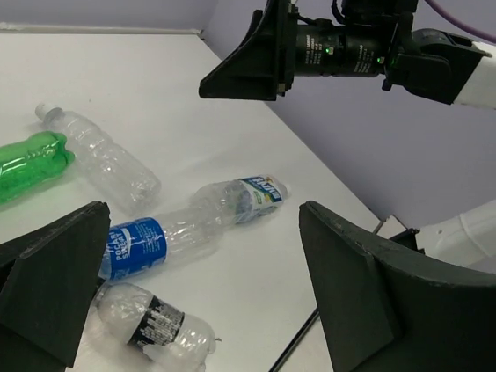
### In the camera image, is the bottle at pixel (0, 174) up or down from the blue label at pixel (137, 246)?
Up

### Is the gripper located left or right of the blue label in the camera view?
Right

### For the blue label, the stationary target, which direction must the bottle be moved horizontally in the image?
Right

